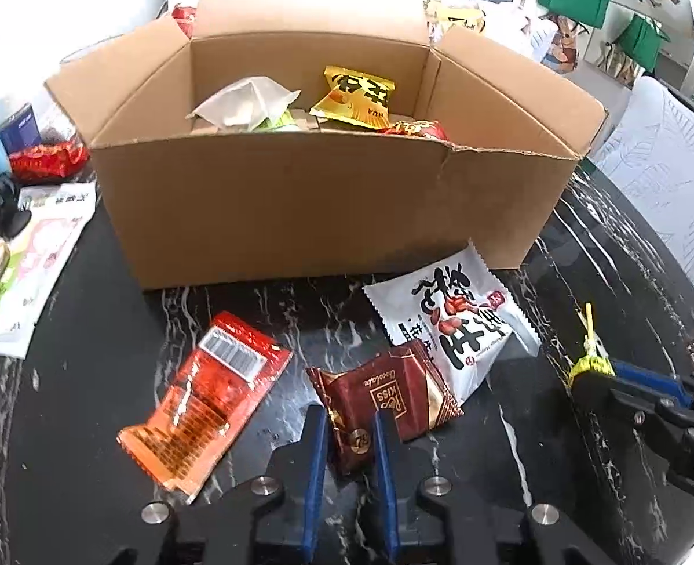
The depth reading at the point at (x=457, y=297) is 6.5 in.
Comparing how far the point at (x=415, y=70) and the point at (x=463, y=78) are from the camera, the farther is the point at (x=415, y=70).
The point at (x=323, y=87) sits 12.6 in from the camera.
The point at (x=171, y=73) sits 8.4 in from the camera.
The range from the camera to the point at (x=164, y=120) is 8.3 in.
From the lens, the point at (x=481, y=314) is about 6.2 in away.
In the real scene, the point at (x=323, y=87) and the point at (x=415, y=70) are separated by 3.8 in, point to point.
